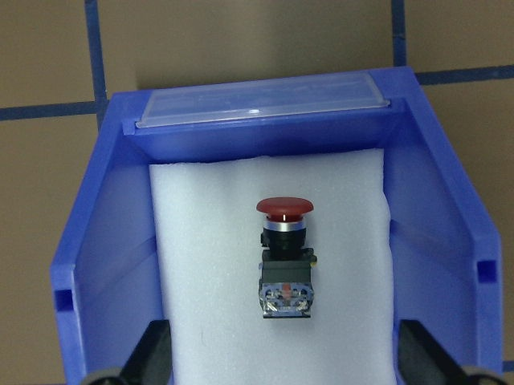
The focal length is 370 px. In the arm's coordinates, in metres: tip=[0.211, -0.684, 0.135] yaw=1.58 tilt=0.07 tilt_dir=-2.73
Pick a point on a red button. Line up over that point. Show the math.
Red button: pixel (281, 208)
Spot straight below the gripper: (282, 274)
Gap right in the image ≈ -0.001 m
Gap up in the image ≈ 0.044 m
Image right, in the arm's axes = (cos(yaw), sin(yaw)) = (cos(1.58), sin(1.58)) = (-0.009, 1.000)
Image up, in the arm's axes = (-sin(yaw), cos(yaw)) = (-1.000, -0.009)
Move = gap right · image right + gap up · image up = -0.001 · (-0.009, 1.000) + 0.044 · (-1.000, -0.009) = (-0.044, -0.001) m
Target = tip + move = (0.211, -0.684) + (-0.044, -0.001) = (0.167, -0.685) m
Distance to move = √((-0.044)² + (-0.001)²) = 0.044 m
Lined up before moving (within 0.02 m)? 0.044 ≥ 0.02, so no
